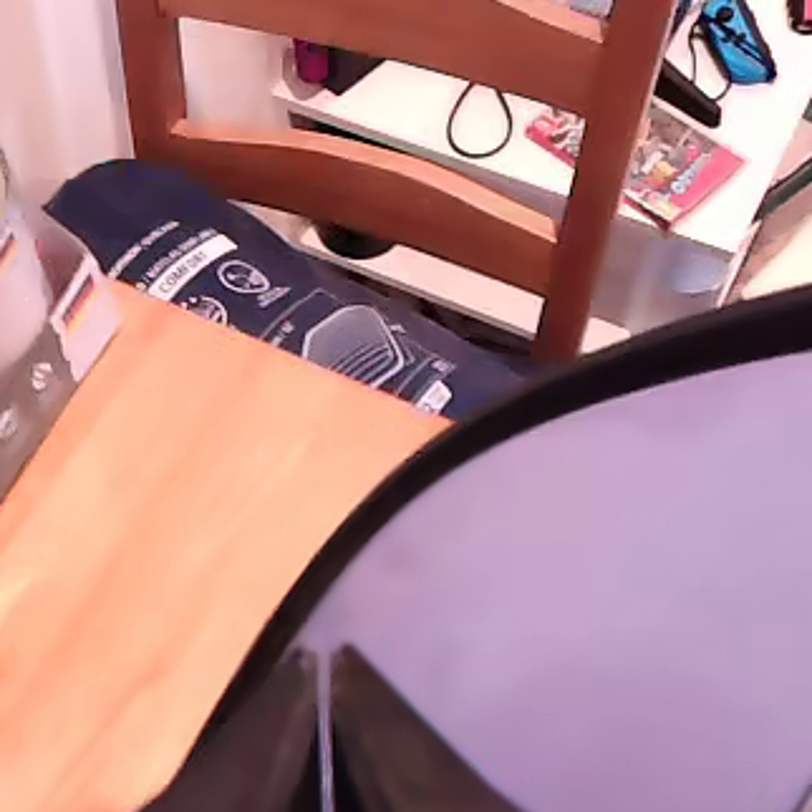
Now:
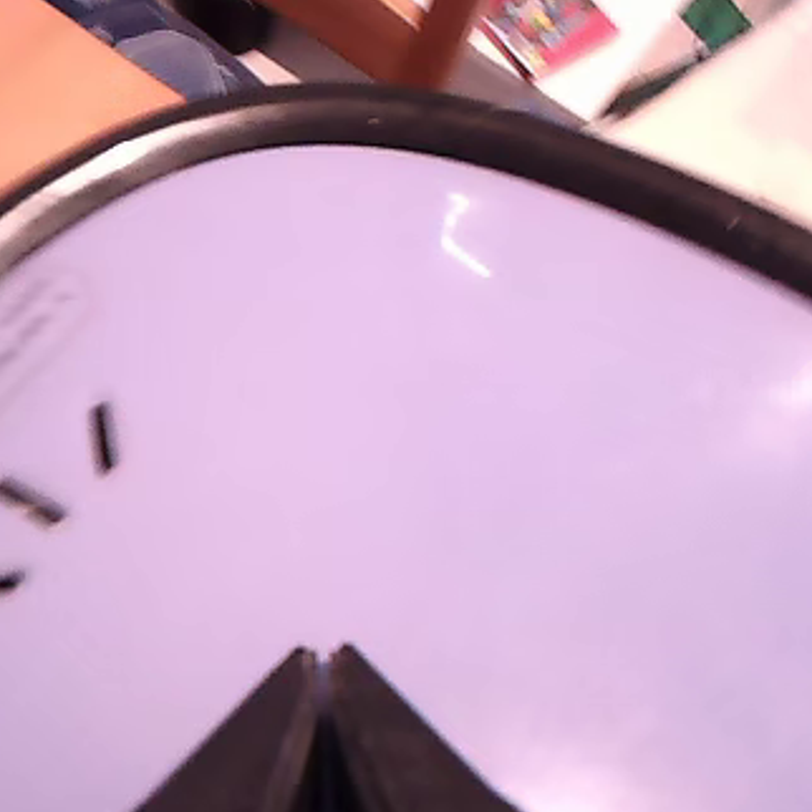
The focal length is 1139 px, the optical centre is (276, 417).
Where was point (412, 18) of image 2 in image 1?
[551, 235]
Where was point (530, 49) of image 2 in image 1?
[663, 200]
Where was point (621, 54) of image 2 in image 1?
[751, 181]
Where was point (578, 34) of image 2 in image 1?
[705, 173]
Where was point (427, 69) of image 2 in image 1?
[573, 271]
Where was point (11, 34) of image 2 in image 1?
[225, 372]
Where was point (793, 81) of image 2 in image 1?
out of view
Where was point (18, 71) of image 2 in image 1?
[238, 403]
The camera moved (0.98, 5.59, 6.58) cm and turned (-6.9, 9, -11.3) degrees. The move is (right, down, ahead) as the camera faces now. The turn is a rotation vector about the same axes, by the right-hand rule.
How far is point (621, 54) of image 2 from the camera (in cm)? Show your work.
In image 1: (751, 181)
Lens distortion: small
Corrected for the turn = (751, 181) rotated by (6.9, -9, 11.3) degrees = (611, 131)
Parallax in y = 131 - 54 = 77 px
Pixels from centre = 131 - 417 = -286 px
Depth = (focal length × move down - pixels from centre × move ahead) / parallax = (1139 × 5.59 - (-286) × 6.58) / 77 = (6367.01 - (-1881.88)) / 77 = 8248.89 / 77 = 107.1 cm
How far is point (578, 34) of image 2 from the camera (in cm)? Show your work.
In image 1: (705, 173)
Lens distortion: small
Corrected for the turn = (705, 173) rotated by (6.9, -9, 11.3) degrees = (572, 112)
Parallax in y = 112 - 34 = 78 px
Pixels from centre = 112 - 417 = -305 px
Depth = (focal length × move down - pixels from centre × move ahead) / parallax = (1139 × 5.59 - (-305) × 6.58) / 78 = (6367.01 - (-2006.9)) / 78 = 8373.91 / 78 = 107.4 cm
